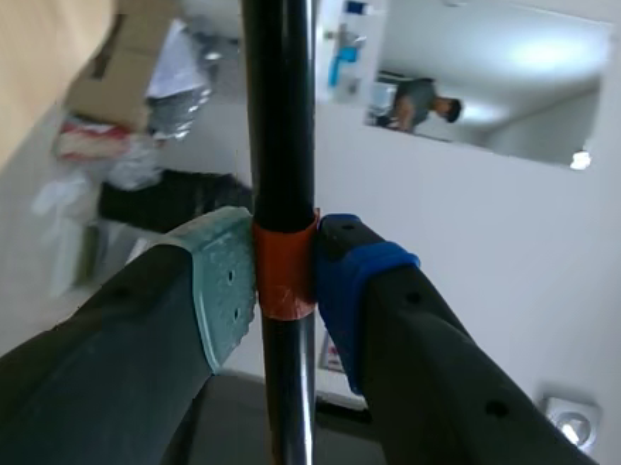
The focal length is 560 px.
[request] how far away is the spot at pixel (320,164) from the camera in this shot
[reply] 233.4 centimeters.
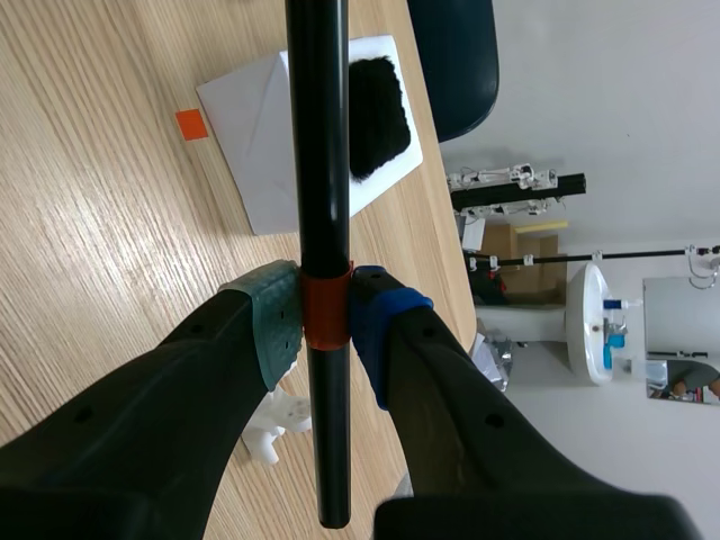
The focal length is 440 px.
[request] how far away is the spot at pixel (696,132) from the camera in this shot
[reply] 153.0 centimeters.
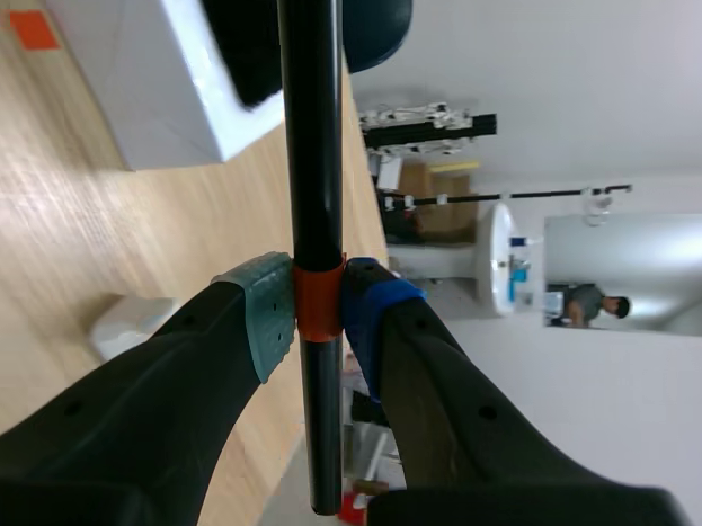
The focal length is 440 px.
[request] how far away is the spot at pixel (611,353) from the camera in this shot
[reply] 214.4 centimeters.
